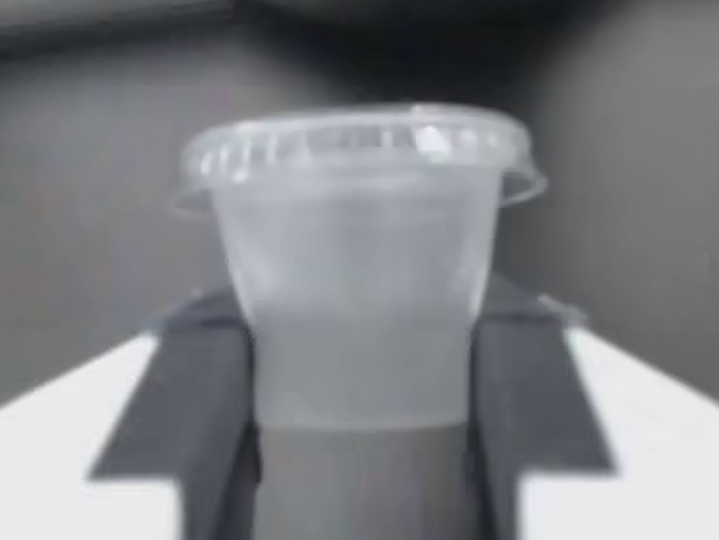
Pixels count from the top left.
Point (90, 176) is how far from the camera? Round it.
52cm
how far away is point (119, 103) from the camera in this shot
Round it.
57cm
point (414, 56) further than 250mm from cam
Yes
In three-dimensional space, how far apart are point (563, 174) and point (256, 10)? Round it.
21cm
